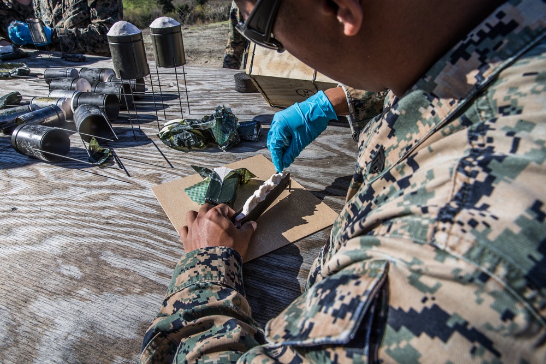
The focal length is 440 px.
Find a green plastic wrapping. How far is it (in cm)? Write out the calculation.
Pixel: (202, 131)
Endpoints: (158, 136), (238, 125)
Apparent size = √((238 - 158)² + (136 - 125)²) = 81 px
Physical size ≈ 18.5 cm
Depth = focal length × physical size / apparent size = 440 × 18.5 / 81 = 100.5 cm
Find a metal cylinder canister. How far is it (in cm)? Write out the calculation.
Pixel: (41, 142)
Endpoints: (11, 136), (69, 147)
Apparent size = √((69 - 11)² + (147 - 136)²) = 59 px
Physical size ≈ 12.6 cm
Depth = focal length × physical size / apparent size = 440 × 12.6 / 59 = 94.0 cm
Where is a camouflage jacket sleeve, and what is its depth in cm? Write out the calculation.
Pixel: (362, 107)
Endpoints: (352, 138), (369, 91)
Apparent size = √((369 - 352)² + (138 - 91)²) = 50 px
Physical size ≈ 9.7 cm
Depth = focal length × physical size / apparent size = 440 × 9.7 / 50 = 85.4 cm
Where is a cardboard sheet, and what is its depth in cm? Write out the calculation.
Pixel: (271, 223)
Endpoints: (152, 189), (333, 220)
Apparent size = √((333 - 152)² + (220 - 189)²) = 184 px
Physical size ≈ 33.5 cm
Depth = focal length × physical size / apparent size = 440 × 33.5 / 184 = 80.1 cm
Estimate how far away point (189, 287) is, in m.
0.61
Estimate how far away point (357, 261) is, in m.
0.46
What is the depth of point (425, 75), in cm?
48.7
